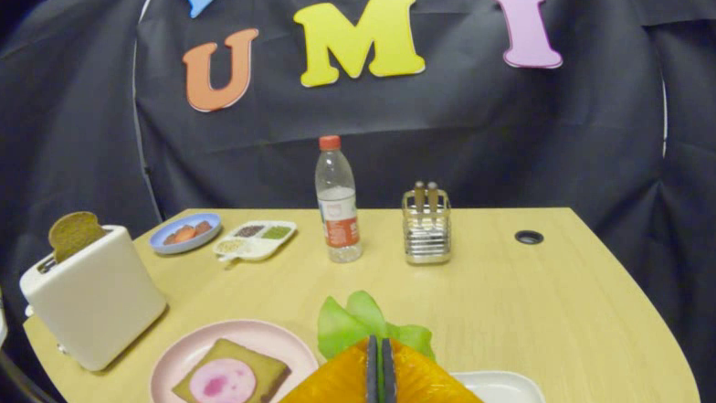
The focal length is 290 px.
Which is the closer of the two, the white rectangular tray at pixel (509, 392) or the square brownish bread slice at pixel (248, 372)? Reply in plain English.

Between the white rectangular tray at pixel (509, 392) and the square brownish bread slice at pixel (248, 372), the one more in the foreground is the white rectangular tray.

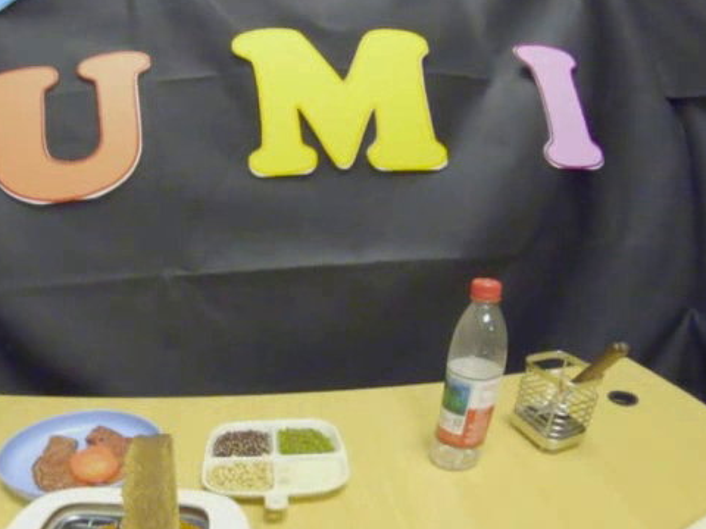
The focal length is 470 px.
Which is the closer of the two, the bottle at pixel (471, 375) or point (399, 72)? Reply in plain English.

Between the bottle at pixel (471, 375) and point (399, 72), the one more in the foreground is the bottle at pixel (471, 375).

